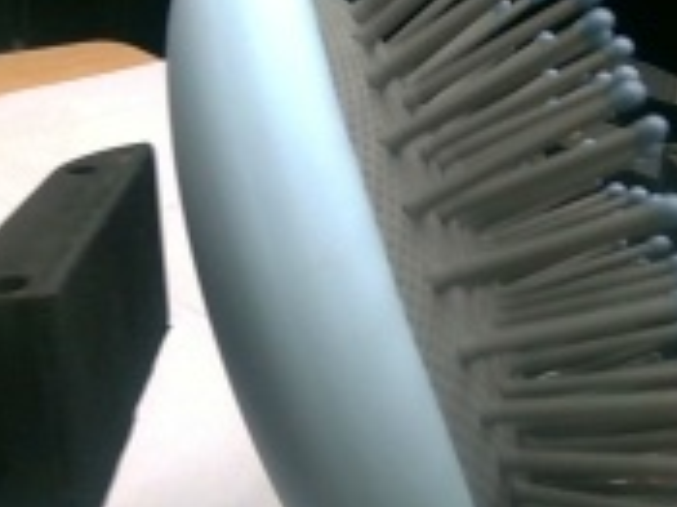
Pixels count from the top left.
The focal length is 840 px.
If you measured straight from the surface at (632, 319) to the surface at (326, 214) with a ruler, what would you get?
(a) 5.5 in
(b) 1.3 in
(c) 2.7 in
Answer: b
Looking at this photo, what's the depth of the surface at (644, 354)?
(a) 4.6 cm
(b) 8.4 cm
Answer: b
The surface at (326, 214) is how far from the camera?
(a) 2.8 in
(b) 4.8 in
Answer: a
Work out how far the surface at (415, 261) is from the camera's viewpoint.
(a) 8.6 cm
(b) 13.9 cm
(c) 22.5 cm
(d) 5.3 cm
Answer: a
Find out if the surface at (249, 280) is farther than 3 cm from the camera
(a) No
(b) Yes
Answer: b
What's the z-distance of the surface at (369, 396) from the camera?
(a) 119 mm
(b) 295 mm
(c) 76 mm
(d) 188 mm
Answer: c
